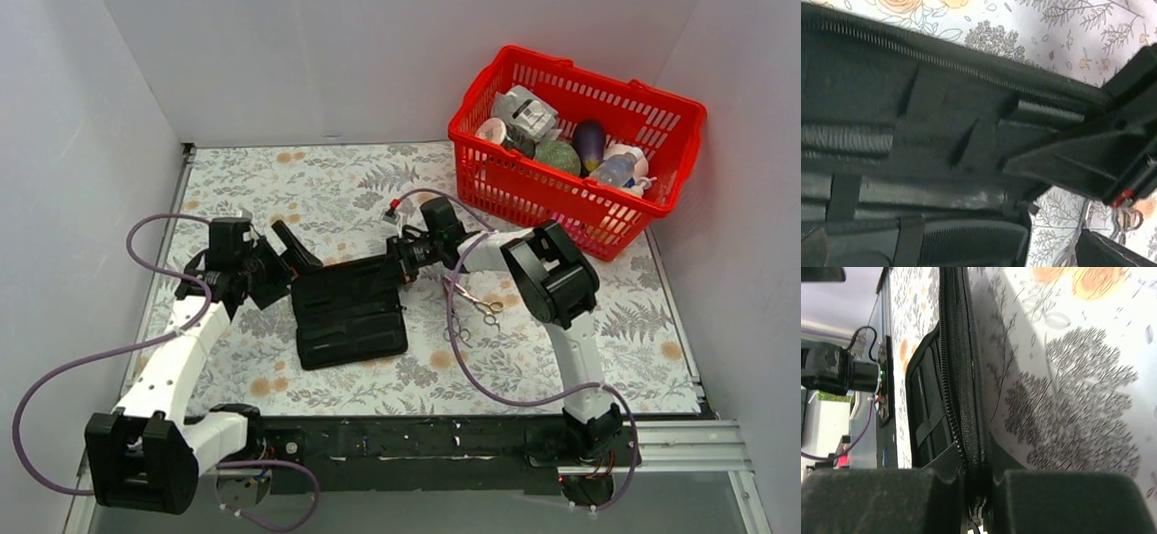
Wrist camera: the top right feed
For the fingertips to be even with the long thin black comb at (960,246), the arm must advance 9.0 centimeters.
